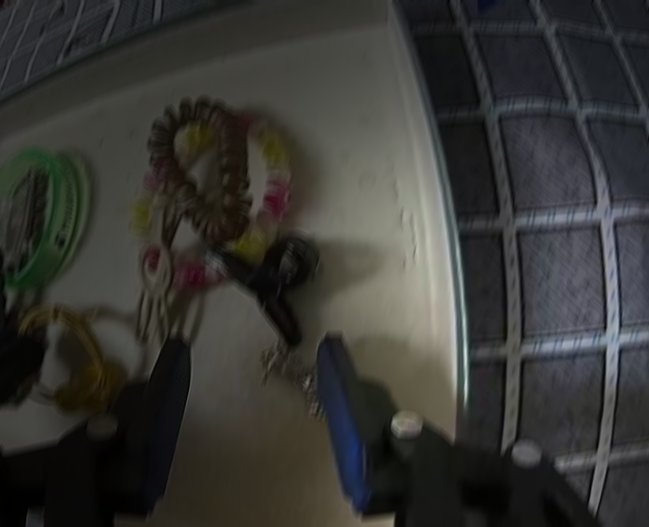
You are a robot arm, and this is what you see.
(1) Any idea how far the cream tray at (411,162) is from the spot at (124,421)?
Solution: 0.121 m
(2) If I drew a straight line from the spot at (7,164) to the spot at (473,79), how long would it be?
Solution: 0.234 m
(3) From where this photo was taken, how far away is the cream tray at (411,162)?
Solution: 0.143 m
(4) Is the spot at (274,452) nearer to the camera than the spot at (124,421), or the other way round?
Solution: the spot at (124,421)
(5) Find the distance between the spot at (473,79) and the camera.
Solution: 0.145 m
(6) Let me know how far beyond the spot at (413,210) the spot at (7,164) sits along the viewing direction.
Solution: 0.033 m
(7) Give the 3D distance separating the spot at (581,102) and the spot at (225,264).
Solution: 0.151 m
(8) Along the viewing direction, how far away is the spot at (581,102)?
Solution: 0.134 m
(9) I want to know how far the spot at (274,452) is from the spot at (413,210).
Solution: 0.097 m
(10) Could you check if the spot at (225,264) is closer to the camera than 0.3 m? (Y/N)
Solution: Y
